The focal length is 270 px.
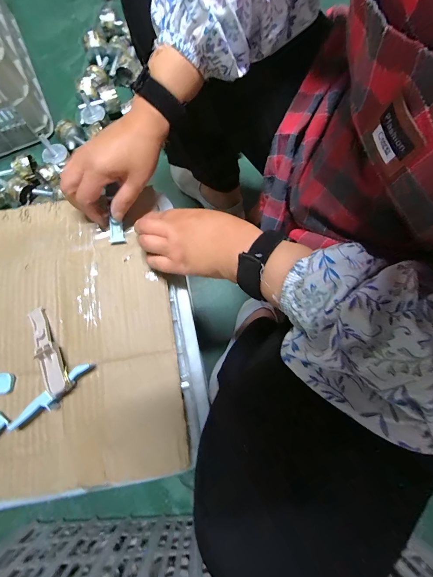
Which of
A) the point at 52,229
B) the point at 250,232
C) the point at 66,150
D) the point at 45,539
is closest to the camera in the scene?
the point at 250,232

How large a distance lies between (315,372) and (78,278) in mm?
276

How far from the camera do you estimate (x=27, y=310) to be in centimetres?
30.7

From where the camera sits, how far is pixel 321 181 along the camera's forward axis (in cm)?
27.3

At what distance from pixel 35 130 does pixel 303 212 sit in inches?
29.91

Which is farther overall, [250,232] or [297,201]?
[297,201]

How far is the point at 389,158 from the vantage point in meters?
0.19

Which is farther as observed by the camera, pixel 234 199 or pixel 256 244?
pixel 234 199

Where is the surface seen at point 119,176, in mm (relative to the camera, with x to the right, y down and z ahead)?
(-107, -122, 283)

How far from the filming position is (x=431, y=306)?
17.9 cm

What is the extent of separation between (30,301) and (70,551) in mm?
388

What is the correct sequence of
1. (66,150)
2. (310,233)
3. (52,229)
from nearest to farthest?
1. (310,233)
2. (52,229)
3. (66,150)

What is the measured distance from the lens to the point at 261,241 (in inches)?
9.94

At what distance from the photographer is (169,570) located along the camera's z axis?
36.0cm

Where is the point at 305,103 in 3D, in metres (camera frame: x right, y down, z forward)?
(0.102, -0.215, 0.316)

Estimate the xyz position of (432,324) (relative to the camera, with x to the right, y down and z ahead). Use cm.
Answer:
(12.8, 2.1, 17.4)

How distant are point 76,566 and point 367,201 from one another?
0.57 meters

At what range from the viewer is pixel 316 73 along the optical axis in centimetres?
31.0

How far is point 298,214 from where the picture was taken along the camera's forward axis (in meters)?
0.31

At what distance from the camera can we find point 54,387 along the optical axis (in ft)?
0.88

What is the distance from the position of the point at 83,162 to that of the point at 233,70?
0.605 feet

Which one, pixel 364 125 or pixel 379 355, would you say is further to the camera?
pixel 364 125

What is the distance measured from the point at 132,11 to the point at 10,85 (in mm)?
422
